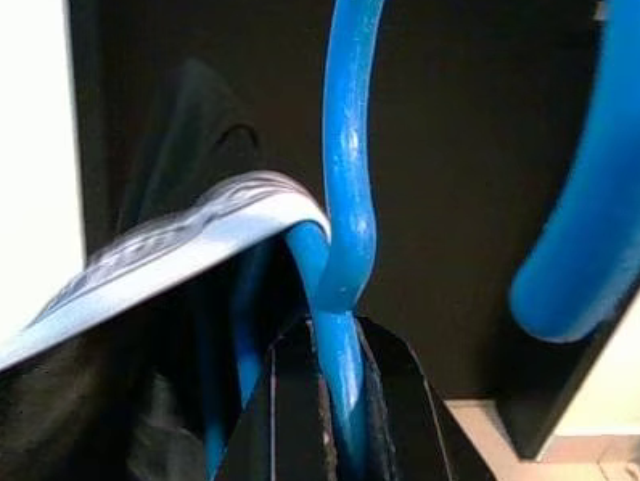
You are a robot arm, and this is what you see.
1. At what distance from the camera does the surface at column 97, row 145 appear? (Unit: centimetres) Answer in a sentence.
The surface at column 97, row 145 appears at a camera distance of 71.2 centimetres.
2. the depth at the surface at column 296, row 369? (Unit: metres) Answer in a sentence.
The surface at column 296, row 369 is at a depth of 0.082 metres.
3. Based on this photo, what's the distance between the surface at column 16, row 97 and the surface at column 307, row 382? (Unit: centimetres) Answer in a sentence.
The estimated distance from the surface at column 307, row 382 to the surface at column 16, row 97 is 68.6 centimetres.
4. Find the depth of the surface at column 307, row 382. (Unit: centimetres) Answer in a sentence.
The estimated depth of the surface at column 307, row 382 from the camera is 8.0 centimetres.
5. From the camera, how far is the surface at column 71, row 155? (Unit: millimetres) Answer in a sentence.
The surface at column 71, row 155 has a depth from the camera of 716 millimetres.
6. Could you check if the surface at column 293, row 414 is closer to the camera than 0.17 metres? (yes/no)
Yes
